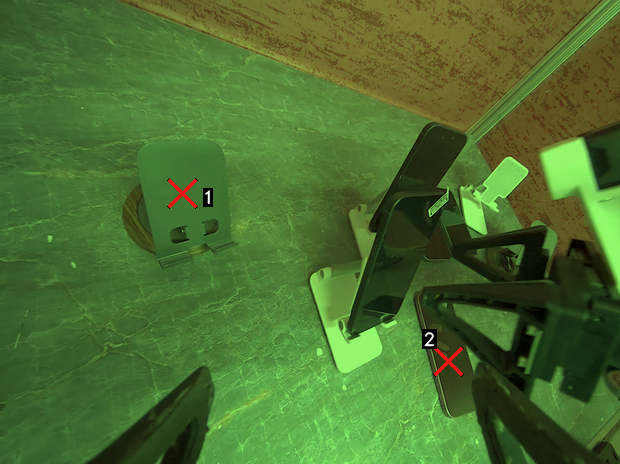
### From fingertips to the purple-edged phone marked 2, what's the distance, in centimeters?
Approximately 32.3 cm.

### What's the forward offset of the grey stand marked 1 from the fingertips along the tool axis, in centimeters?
Approximately 16.1 cm.

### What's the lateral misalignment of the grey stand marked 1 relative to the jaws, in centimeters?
Left by 13.9 cm.

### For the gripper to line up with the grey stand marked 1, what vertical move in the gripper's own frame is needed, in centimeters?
Up by 1.1 cm.

